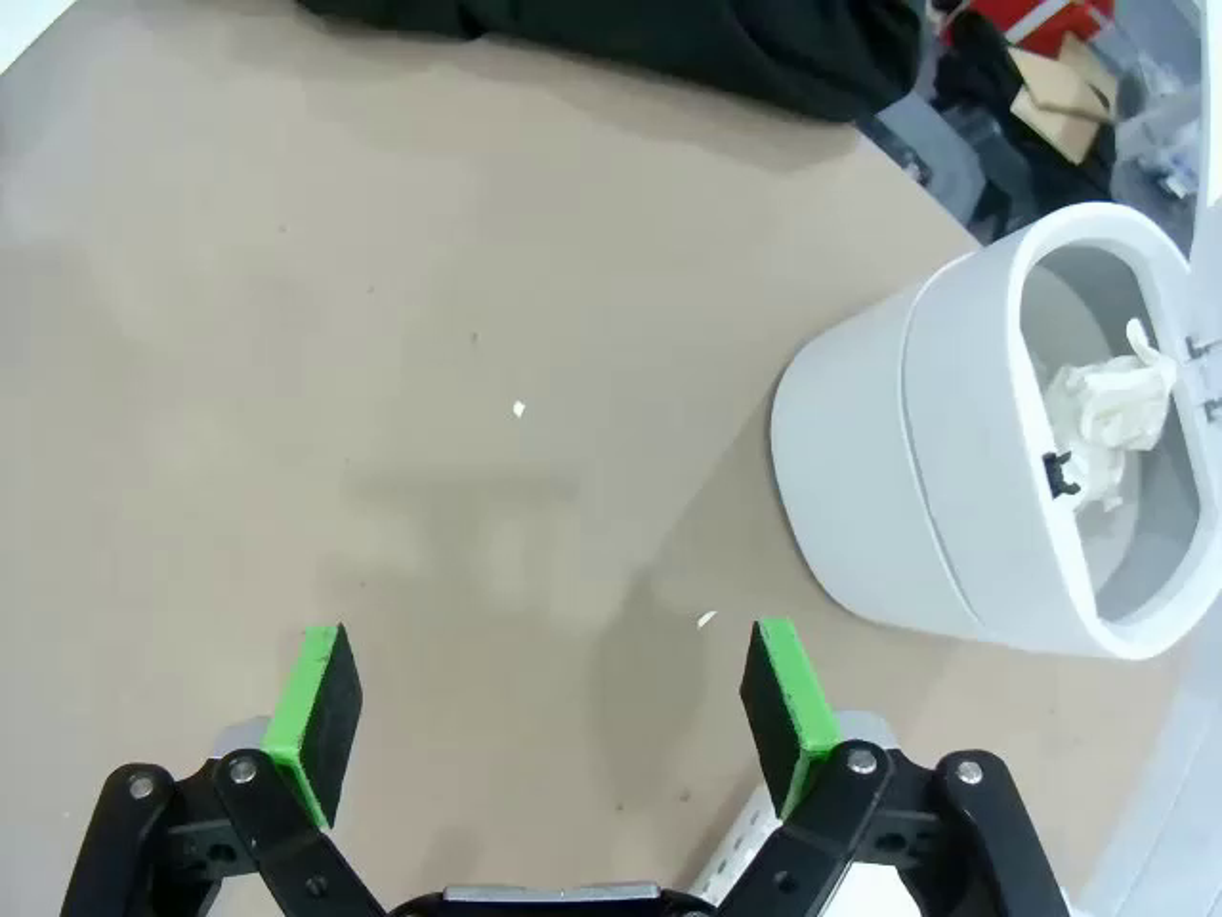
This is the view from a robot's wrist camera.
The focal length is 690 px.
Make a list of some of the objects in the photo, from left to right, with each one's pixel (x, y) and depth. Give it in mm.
1. white trash bin: [911, 438]; 185 mm
2. brown cardboard piece: [1058, 86]; 913 mm
3. brown cardboard piece: [1072, 136]; 901 mm
4. brown cardboard piece: [1074, 52]; 1165 mm
5. crumpled white tissue: [1100, 413]; 182 mm

